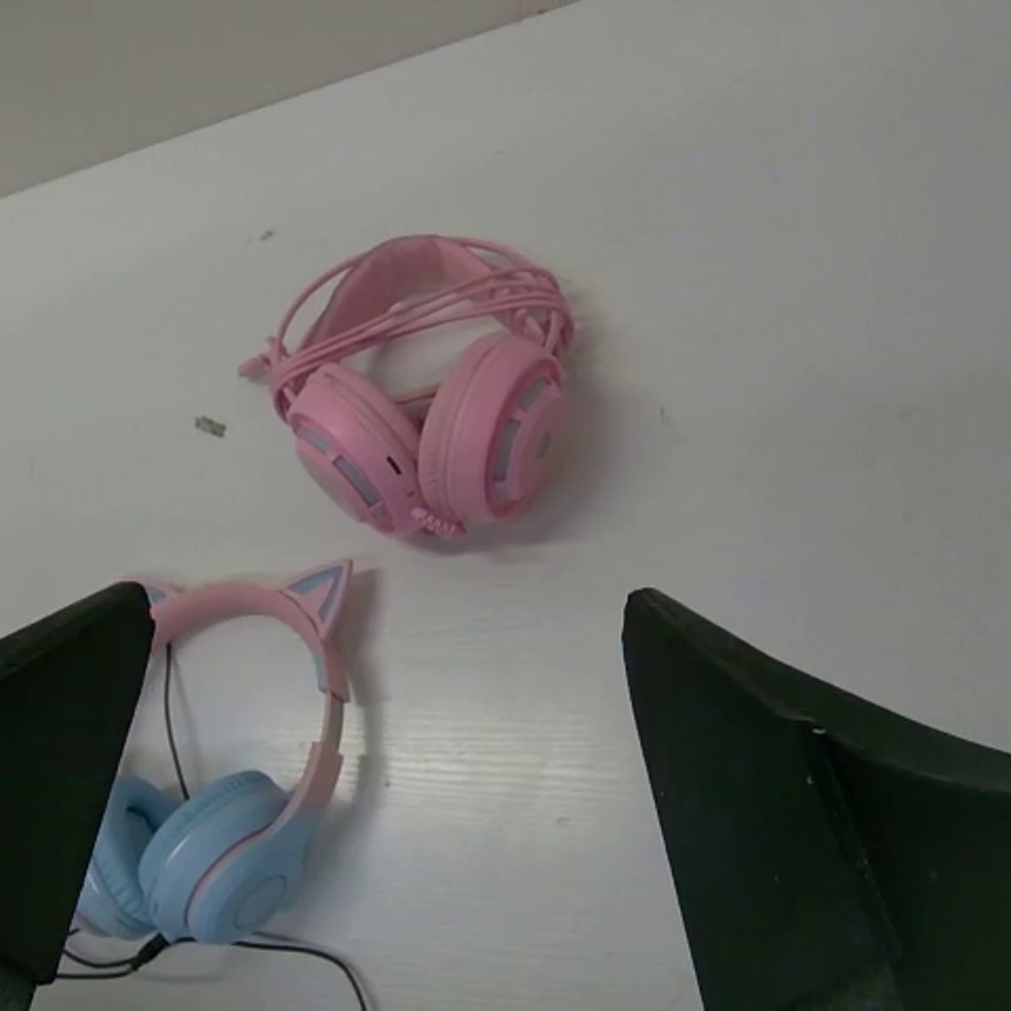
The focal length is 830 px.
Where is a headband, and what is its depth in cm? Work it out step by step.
Position in the image: (483, 279)
Edges: (268, 343), (554, 279)
Size in pixels = √((554 - 268)² + (343 - 279)²) = 293 px
True size ≈ 18.1 cm
Depth = focal length · true size / size in pixels = 830 · 18.1 / 293 = 51.3 cm
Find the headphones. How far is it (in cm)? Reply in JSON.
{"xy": [445, 458], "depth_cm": 41.2}
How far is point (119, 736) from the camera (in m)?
0.14
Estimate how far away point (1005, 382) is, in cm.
40.9
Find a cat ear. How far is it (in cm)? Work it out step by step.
Position in the image: (323, 588)
Edges: (305, 611), (351, 574)
Size in pixels = √((351 - 305)² + (611 - 574)²) = 59 px
True size ≈ 3.5 cm
Depth = focal length · true size / size in pixels = 830 · 3.5 / 59 = 49.2 cm
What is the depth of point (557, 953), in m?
0.40
